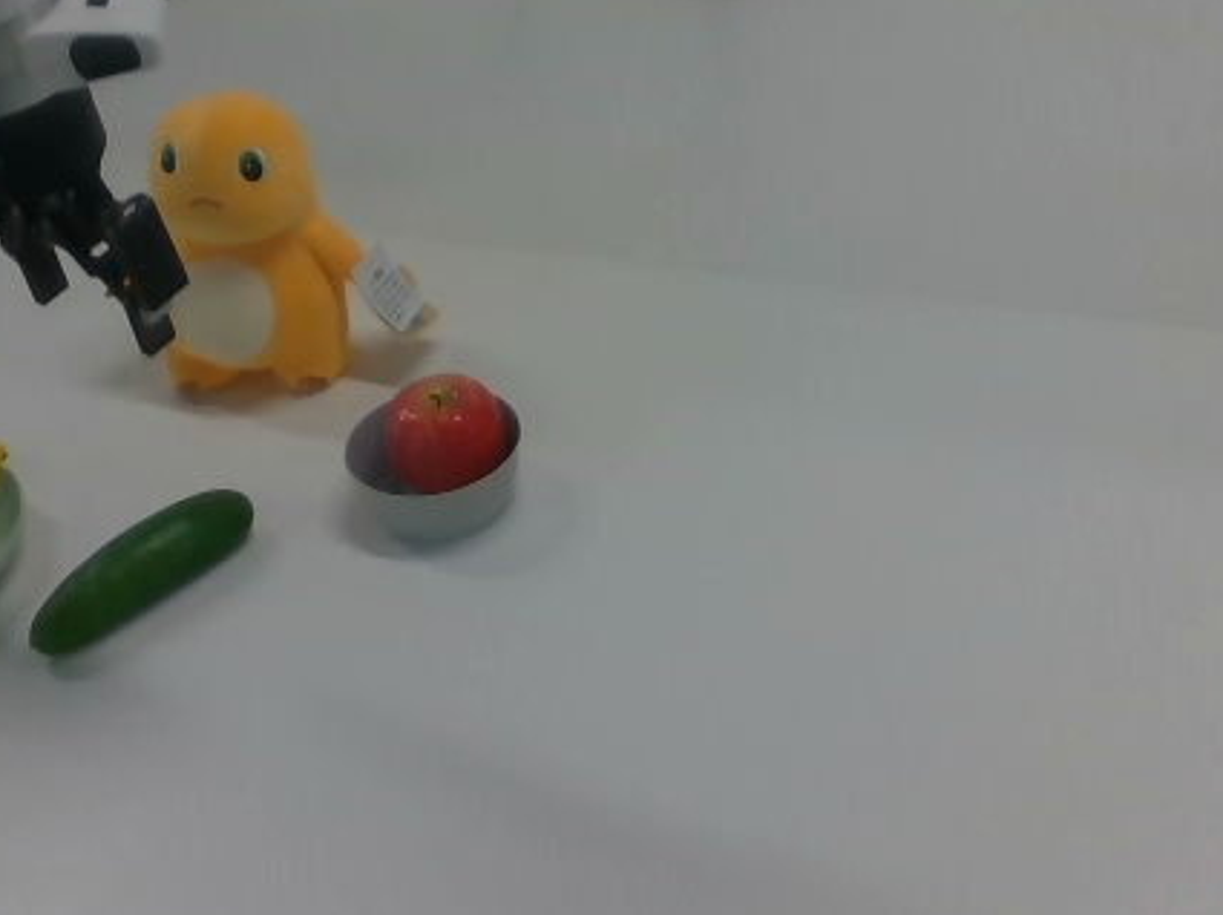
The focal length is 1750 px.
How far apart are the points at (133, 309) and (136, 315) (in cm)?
0.4
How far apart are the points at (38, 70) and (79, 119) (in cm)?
4.9
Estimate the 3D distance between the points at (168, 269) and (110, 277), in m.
0.03
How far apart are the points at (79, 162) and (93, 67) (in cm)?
6.2
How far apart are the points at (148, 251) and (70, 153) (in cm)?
6.4
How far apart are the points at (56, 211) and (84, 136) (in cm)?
5.0
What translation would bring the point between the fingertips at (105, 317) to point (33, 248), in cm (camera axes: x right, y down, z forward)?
-4.1, -3.9, 0.0
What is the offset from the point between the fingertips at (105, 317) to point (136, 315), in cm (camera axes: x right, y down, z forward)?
2.8, -0.1, -5.1
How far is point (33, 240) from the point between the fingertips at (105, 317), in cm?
6.0
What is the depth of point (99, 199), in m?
0.91
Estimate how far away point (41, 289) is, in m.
1.01
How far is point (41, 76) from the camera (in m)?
0.85
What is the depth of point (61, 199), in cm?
91.0
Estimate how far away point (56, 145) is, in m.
0.88
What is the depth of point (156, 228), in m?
0.91
